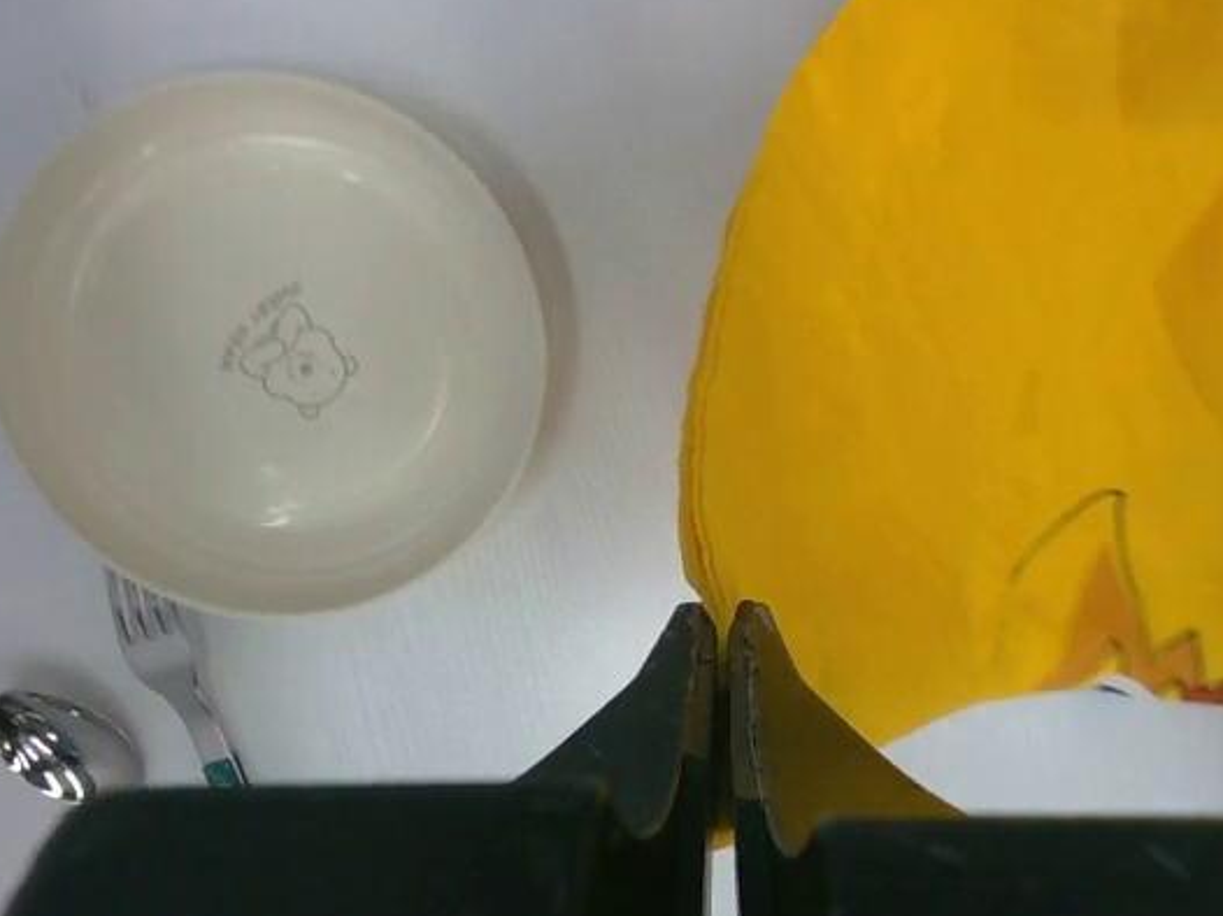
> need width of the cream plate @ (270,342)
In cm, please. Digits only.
19.7
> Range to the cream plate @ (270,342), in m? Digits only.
0.353
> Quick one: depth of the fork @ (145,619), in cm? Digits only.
36.1
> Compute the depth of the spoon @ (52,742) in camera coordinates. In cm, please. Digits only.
34.0
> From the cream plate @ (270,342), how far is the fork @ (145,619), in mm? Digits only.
123
